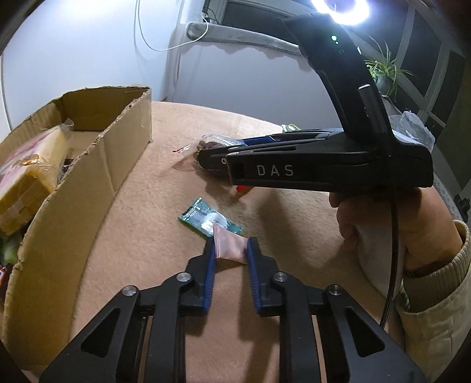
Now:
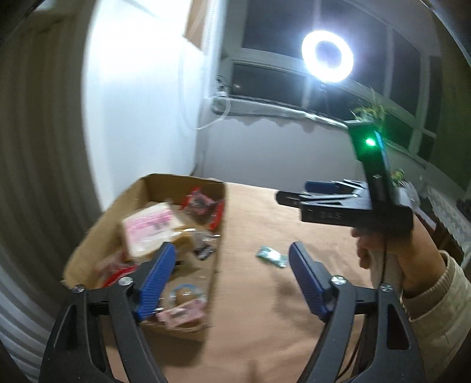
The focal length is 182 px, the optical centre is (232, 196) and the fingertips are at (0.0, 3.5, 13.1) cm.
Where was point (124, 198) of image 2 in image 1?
[22, 130]
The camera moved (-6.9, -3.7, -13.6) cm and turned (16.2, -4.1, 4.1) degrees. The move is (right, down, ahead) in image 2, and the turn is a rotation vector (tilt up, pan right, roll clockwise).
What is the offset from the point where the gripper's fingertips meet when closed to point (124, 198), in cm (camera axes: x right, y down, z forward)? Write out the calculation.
In image 1: (22, 130)
Lens distortion: too large to triangulate
Depth by eye: about 26.2 cm
Right of the camera: about -17.8 cm
Down from the camera: about 0.3 cm
Offset = (right, down, depth) - fingertips = (-17.8, 0.3, 26.2) - (0.0, 3.5, 13.1) = (-17.8, -3.2, 13.1) cm
If I closed now, would that point be between the fingertips? no
